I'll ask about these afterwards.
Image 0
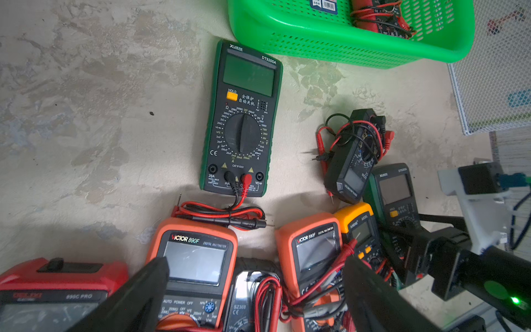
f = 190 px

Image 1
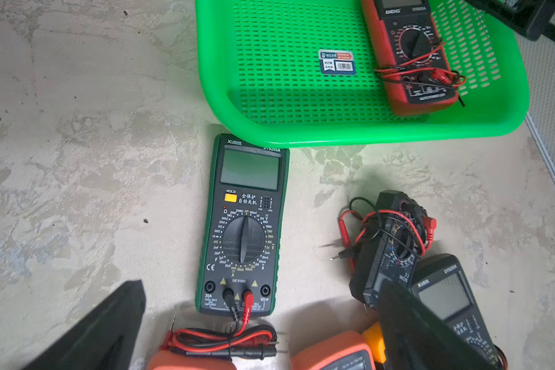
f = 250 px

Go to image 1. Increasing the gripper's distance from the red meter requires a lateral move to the left.
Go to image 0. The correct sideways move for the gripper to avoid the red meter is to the right.
